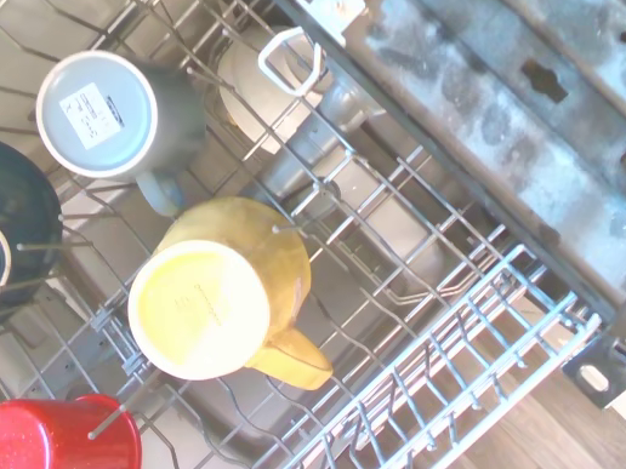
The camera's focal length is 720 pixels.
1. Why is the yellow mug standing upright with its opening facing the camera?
It isn't; the yellow mug is upside down, with its base facing the camera.
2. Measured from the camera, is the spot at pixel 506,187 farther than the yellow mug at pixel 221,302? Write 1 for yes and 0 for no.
0
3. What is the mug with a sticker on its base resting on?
It is resting on the wire rack of the dishwasher.
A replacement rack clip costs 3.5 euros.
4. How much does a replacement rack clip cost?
A replacement rack clip costs 3.5 euros.
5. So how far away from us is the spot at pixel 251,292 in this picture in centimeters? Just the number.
39.5
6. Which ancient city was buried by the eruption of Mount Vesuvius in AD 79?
Pompeii was buried by the eruption of Mount Vesuvius in AD 79.
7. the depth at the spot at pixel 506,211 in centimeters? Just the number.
29.4
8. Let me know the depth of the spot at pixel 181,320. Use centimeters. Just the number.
40.5
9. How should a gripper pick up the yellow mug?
Grip it gently by the handle and lift.
